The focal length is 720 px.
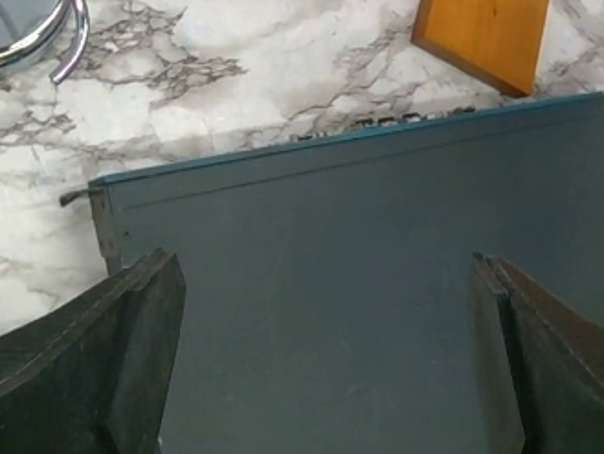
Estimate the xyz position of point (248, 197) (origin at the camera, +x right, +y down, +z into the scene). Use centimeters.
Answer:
(-3.2, -1.9, 45.3)

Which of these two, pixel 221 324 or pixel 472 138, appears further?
pixel 472 138

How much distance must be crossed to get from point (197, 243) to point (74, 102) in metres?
0.117

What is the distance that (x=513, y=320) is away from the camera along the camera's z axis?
0.361ft

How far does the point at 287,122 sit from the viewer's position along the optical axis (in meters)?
0.517

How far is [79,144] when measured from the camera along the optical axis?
0.450 metres

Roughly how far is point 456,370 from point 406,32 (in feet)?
0.873

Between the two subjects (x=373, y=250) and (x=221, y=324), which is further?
(x=373, y=250)

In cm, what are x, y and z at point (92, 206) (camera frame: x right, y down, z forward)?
(-12.6, -1.3, 44.5)

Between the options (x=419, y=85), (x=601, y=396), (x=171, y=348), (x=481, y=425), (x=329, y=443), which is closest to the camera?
(x=601, y=396)

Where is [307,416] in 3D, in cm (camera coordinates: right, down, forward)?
(0.4, 12.0, 46.7)

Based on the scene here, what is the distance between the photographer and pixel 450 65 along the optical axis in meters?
0.588

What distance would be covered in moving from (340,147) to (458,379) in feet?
0.624

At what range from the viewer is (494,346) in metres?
0.123

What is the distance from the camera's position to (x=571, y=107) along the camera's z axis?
1.948 feet

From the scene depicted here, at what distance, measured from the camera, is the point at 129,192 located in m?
0.419

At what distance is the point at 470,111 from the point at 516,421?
0.508 metres

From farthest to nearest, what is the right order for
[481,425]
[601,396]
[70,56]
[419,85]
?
1. [419,85]
2. [481,425]
3. [70,56]
4. [601,396]

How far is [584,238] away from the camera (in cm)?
59.4

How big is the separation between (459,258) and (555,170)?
0.416 ft

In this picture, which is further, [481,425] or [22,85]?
[481,425]

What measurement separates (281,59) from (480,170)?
17.2 cm

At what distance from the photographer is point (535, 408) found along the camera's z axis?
3.80 inches
